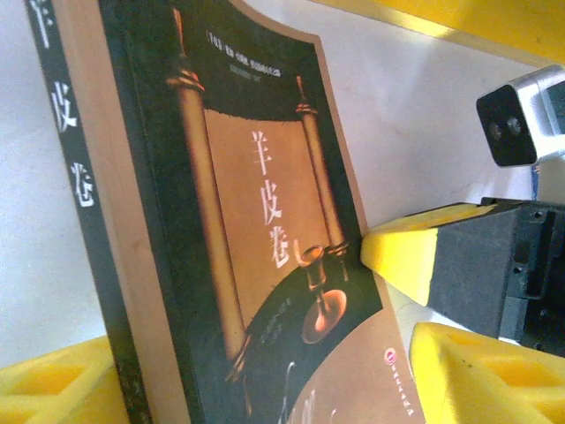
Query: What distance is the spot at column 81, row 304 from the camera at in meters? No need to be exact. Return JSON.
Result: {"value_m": 0.12}
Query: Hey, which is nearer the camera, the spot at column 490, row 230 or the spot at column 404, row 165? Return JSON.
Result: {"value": "spot at column 490, row 230"}
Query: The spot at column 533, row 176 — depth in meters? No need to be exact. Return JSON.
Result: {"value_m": 0.30}
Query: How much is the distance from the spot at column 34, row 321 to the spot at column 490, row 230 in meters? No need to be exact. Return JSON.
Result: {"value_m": 0.18}
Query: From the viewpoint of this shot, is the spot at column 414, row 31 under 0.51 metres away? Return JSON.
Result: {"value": true}
